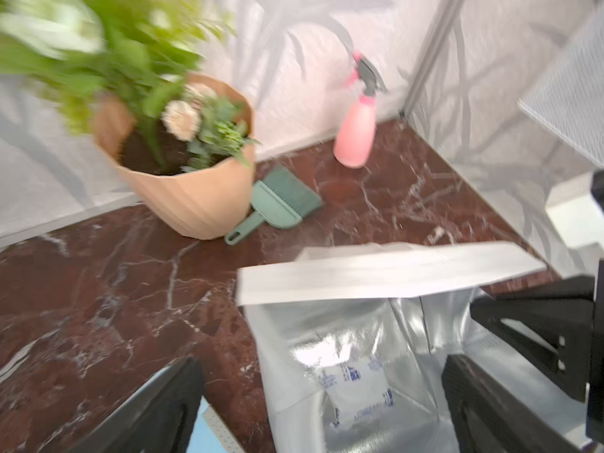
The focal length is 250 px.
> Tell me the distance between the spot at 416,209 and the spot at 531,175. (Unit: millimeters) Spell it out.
Two hundred eighty-three millimetres
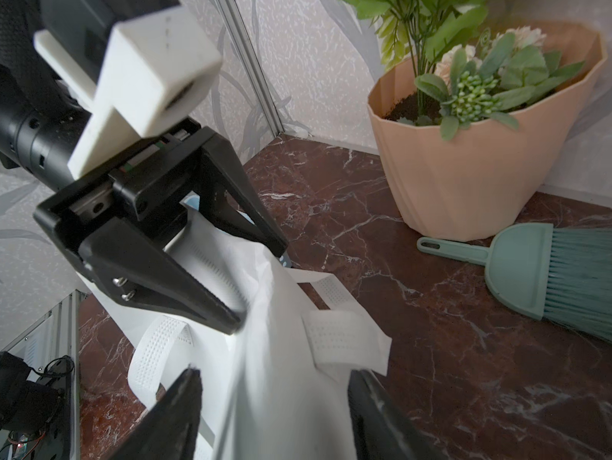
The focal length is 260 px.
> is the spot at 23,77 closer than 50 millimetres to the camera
Nope
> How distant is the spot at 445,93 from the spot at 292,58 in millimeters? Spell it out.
Four hundred eighty-one millimetres
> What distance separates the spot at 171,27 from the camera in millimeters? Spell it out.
Seventy-five millimetres
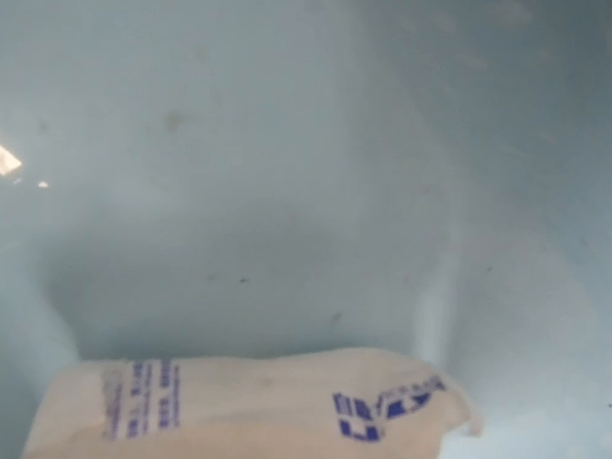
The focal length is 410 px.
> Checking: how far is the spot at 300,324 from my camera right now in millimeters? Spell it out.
Eighty-one millimetres
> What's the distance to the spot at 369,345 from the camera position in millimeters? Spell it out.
Eighty-nine millimetres
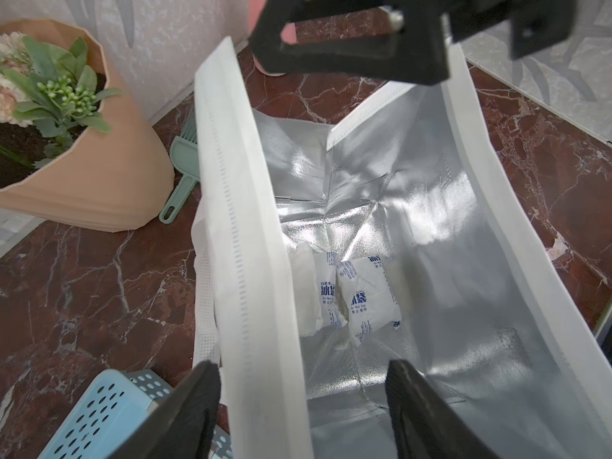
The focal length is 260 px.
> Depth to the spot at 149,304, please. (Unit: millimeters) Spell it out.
Three hundred sixty-seven millimetres
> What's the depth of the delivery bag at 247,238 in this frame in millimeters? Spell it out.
One hundred fourteen millimetres
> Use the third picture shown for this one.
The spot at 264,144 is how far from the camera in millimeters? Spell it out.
Sixty-six millimetres
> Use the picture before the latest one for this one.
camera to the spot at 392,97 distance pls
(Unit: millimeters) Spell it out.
Seventy millimetres
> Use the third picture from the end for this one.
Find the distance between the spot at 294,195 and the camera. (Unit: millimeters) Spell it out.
Five hundred seventy millimetres
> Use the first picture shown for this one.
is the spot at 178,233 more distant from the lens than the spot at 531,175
Nope
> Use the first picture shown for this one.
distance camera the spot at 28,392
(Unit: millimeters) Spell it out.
Three hundred forty-eight millimetres
